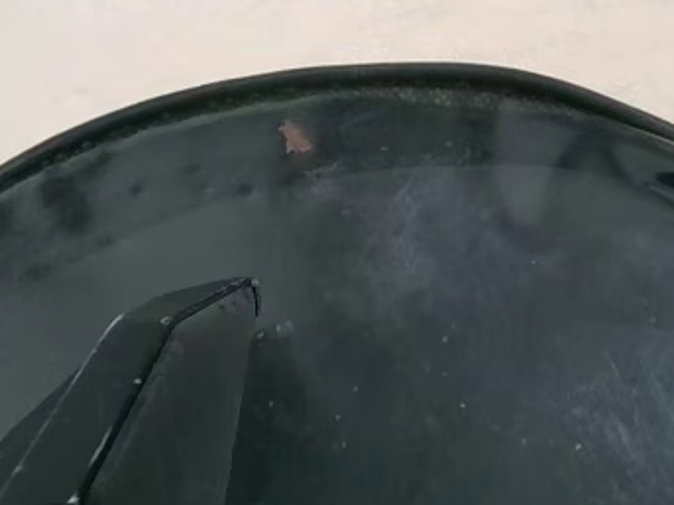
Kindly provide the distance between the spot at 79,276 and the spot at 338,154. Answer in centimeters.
4.3 centimeters
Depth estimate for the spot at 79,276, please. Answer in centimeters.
12.2 centimeters
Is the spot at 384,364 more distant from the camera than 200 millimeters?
no
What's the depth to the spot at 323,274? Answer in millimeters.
116 millimeters
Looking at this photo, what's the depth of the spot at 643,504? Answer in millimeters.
90 millimeters
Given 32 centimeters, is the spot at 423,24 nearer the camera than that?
yes
